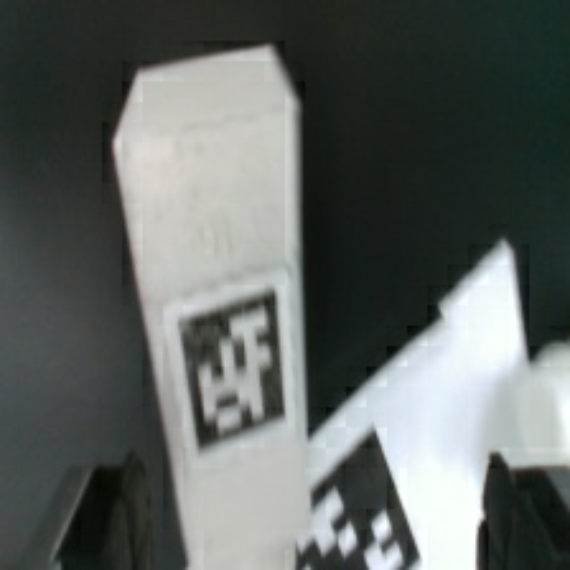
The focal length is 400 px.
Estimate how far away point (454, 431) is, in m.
0.145
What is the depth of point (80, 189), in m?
0.097
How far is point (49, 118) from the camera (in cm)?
9.1
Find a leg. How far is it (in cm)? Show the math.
Location: (217, 255)
Endpoints: (144, 311), (302, 307)
Apparent span = sqrt((302 - 144)^2 + (311 - 307)^2) = 158 px
True span: about 3.1 cm
Distance = focal length * true span / apparent span = 400 * 3.1 / 158 = 7.8 cm
